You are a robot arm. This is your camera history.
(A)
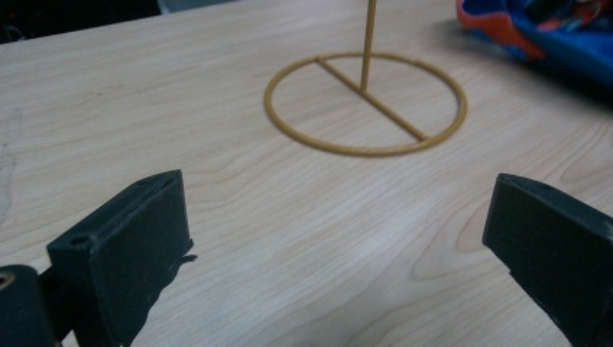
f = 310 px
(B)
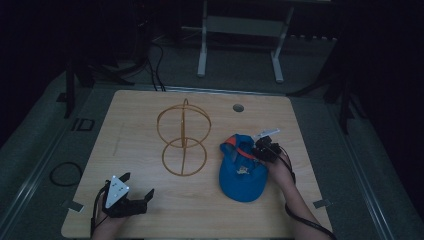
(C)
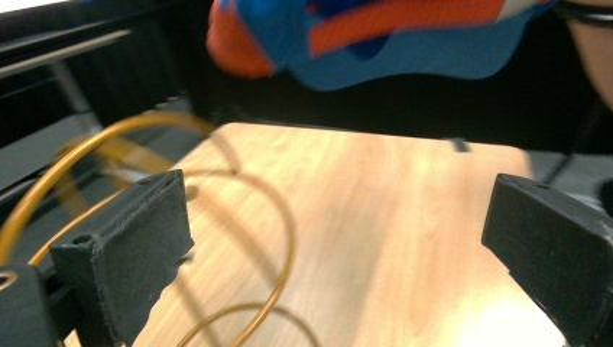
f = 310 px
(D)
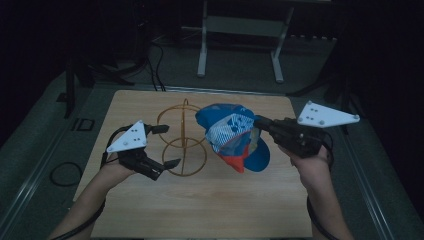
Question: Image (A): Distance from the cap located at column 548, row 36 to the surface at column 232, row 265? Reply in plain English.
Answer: About 29.6 centimetres apart.

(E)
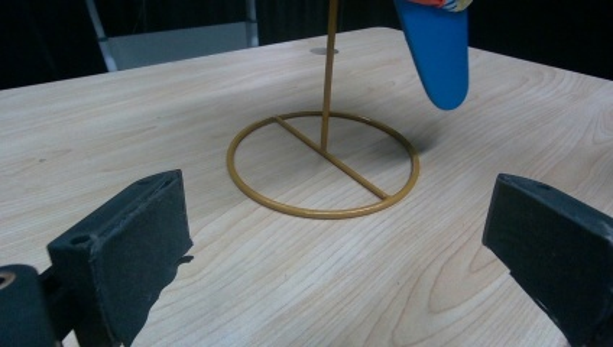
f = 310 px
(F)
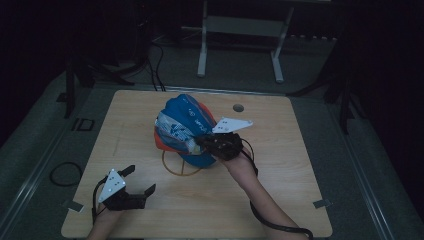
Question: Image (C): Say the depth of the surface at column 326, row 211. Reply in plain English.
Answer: Estimated at 45.0 centimetres.

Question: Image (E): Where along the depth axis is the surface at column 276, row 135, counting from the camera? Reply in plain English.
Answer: That's 29.5 centimetres.

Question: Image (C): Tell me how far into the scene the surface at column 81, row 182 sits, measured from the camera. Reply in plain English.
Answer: Estimated at 175.6 centimetres.

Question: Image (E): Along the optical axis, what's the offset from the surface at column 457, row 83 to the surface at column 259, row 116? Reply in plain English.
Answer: Depth difference is 9.7 centimetres.

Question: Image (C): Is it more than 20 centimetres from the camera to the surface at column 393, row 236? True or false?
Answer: True

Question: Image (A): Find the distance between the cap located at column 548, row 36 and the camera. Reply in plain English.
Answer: 25.0 centimetres, roughly.

